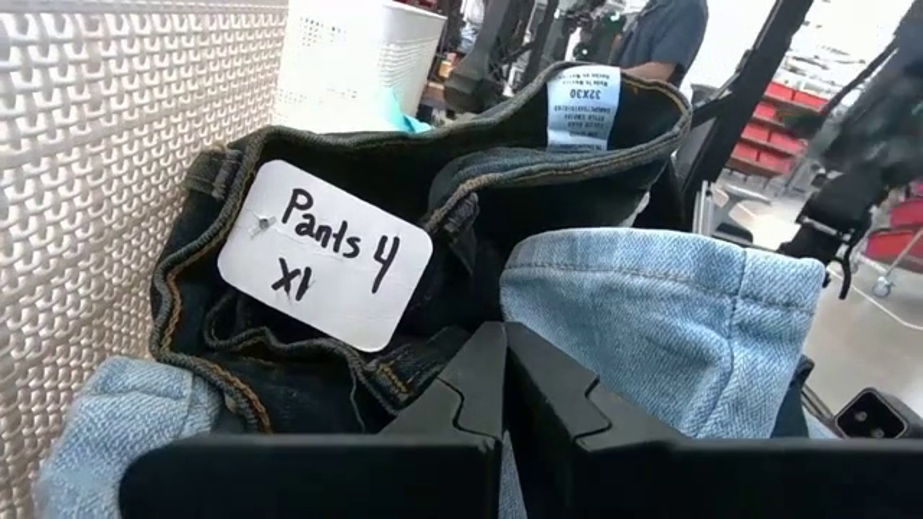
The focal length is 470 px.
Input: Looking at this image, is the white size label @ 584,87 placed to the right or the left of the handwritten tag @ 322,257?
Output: right
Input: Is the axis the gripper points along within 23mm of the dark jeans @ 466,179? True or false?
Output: false
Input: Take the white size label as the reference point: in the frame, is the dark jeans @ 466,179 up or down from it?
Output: down
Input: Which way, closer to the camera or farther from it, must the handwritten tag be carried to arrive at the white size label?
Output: farther
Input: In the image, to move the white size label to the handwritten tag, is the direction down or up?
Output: down
